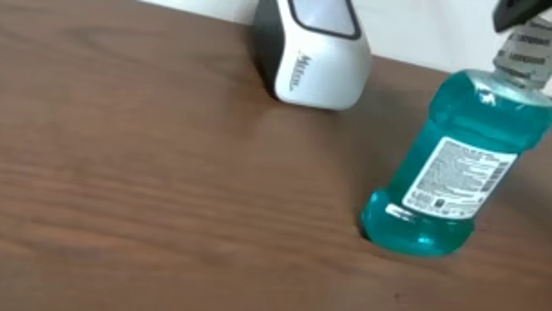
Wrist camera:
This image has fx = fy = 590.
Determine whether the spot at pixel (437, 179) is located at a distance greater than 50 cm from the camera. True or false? false
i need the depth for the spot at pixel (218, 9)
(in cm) ~59.6 cm
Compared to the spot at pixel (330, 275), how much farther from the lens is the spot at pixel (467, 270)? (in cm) ~5.6 cm
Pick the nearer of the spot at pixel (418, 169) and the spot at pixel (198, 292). the spot at pixel (198, 292)
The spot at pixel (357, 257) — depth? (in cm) ~38.5 cm
